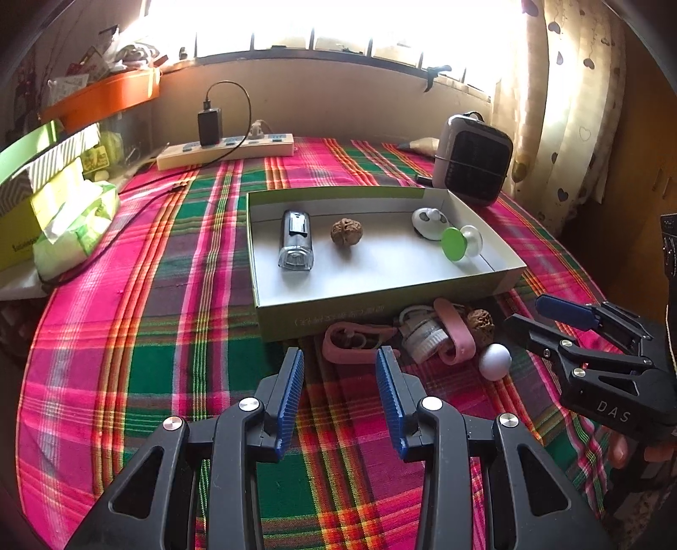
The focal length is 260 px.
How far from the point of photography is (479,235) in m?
0.23

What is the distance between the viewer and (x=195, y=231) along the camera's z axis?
0.23 metres

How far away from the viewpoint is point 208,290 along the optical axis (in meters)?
0.19

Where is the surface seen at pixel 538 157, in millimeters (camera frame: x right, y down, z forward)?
(669, -434, 594)

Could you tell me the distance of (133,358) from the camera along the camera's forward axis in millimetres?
135

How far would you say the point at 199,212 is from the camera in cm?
25.9

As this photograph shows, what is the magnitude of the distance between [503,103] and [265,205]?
2.053 ft

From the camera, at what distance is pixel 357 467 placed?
0.377 ft

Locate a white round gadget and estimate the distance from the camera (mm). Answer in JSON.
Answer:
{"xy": [430, 220], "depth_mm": 261}

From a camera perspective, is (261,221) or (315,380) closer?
(315,380)

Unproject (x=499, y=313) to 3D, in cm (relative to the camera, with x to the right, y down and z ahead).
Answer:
(14.7, 2.4, 20.5)

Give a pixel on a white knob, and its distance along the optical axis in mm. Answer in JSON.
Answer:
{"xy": [495, 360], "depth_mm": 148}

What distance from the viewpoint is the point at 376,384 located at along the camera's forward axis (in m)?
0.15

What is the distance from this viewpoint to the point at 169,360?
0.14m

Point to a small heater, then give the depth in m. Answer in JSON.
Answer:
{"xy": [473, 158], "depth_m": 0.304}

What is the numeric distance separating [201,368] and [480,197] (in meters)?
0.41

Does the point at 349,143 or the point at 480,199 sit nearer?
the point at 480,199

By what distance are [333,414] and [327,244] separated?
0.495 ft

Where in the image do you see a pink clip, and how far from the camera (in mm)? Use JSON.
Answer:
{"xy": [350, 340], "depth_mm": 156}

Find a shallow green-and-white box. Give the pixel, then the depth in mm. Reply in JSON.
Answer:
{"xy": [381, 315], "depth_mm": 175}

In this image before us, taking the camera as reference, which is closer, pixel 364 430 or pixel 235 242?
pixel 364 430

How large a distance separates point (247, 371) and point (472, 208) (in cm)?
37.8

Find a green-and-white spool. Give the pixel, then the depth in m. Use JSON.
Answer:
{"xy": [458, 243], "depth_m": 0.229}
